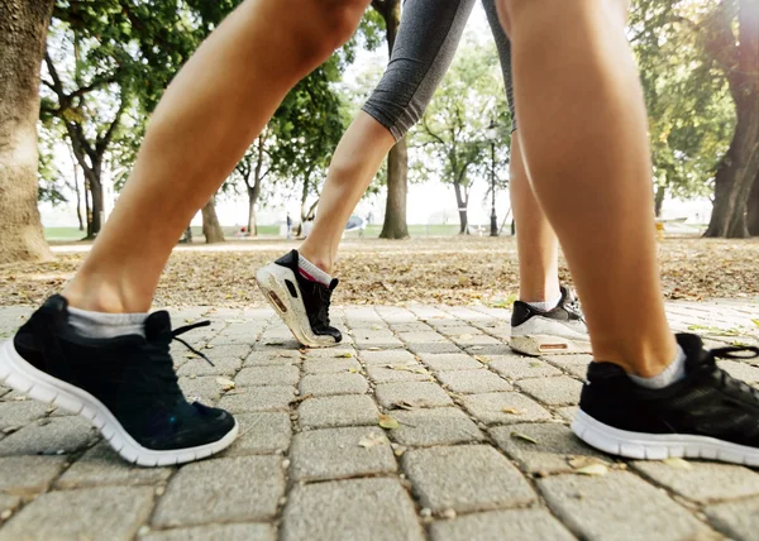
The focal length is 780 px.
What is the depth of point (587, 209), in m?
1.10
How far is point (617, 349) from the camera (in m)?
1.13
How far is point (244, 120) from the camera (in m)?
1.19
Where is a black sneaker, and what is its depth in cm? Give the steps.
Location: (299, 301)
Endpoints: (271, 263), (330, 345)
Size in the image = √((330 − 271)² + (345 − 263)²) = 101 px
True size ≈ 22.8 cm
Depth = focal length × true size ÷ size in the image = 780 × 22.8 ÷ 101 = 176.1 cm
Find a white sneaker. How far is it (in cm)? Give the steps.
Location: (549, 329)
Endpoints: (511, 329), (586, 328)
Size in the image = √((586 − 511)² + (329 − 328)²) = 75 px
True size ≈ 16.4 cm
Depth = focal length × true size ÷ size in the image = 780 × 16.4 ÷ 75 = 170.6 cm
